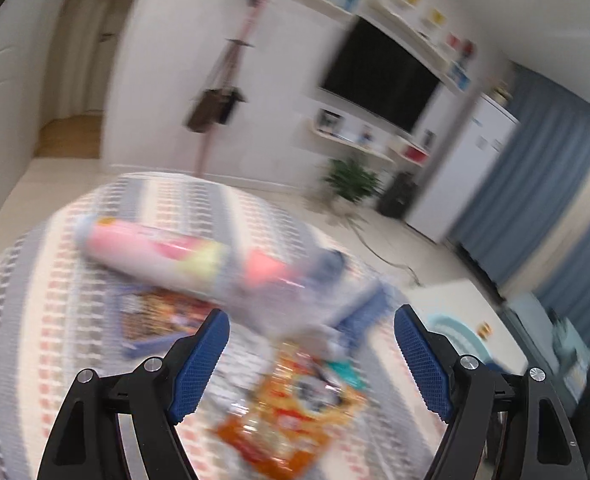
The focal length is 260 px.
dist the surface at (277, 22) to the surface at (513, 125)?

2.35 metres.

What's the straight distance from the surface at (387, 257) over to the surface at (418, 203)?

0.93 metres.

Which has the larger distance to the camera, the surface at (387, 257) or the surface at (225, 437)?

The surface at (387, 257).

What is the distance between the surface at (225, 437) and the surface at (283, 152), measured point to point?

1.92 metres.

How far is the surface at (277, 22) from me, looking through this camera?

1.20 metres.

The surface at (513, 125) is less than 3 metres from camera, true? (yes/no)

Yes.

